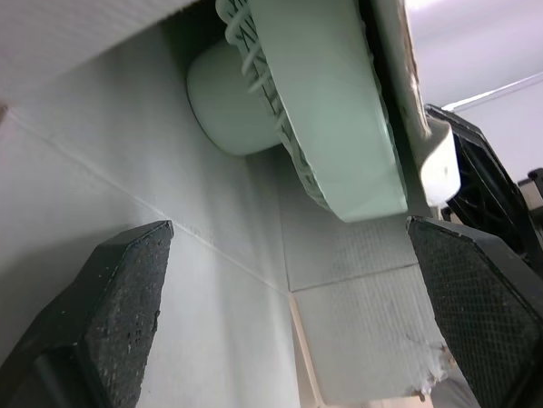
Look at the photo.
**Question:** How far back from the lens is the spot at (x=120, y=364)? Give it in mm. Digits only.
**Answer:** 66

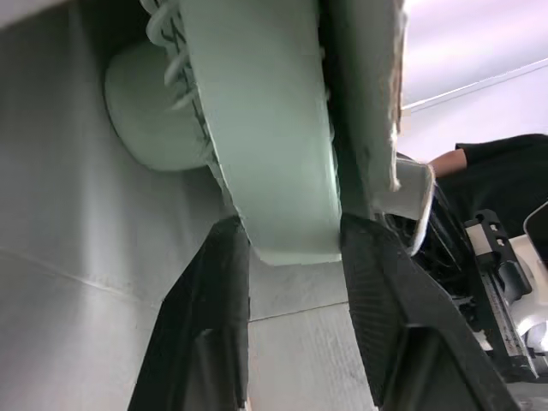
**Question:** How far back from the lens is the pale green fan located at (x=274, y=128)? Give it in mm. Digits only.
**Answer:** 69

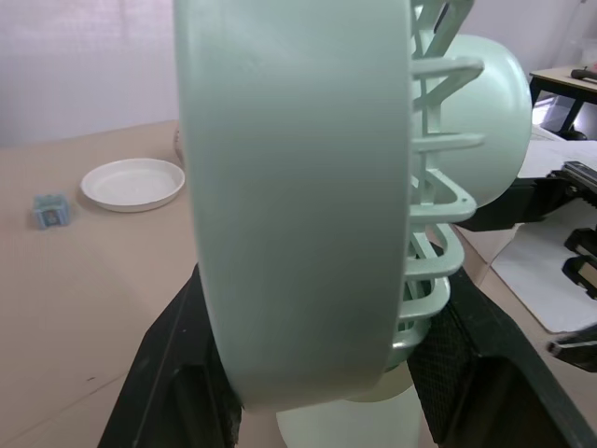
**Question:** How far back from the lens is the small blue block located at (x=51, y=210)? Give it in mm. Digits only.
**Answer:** 344

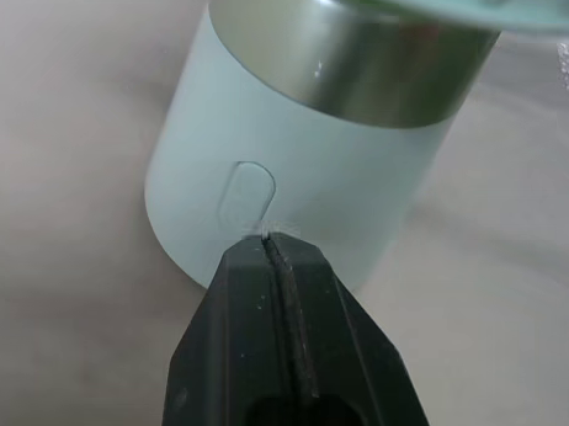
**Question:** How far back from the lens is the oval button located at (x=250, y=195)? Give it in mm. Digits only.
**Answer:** 110

